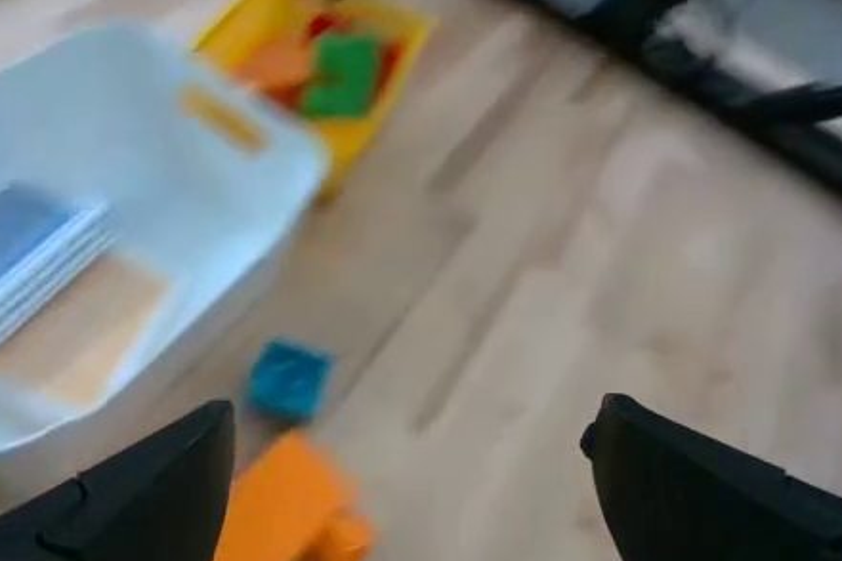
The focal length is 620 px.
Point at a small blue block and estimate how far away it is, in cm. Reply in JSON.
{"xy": [289, 373], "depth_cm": 29.1}
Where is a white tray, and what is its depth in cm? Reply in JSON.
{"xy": [73, 124], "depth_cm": 31.9}
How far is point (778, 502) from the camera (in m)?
0.07
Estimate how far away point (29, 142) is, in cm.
30.1
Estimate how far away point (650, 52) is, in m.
0.55
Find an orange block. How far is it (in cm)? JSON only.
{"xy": [294, 521], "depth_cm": 24.6}
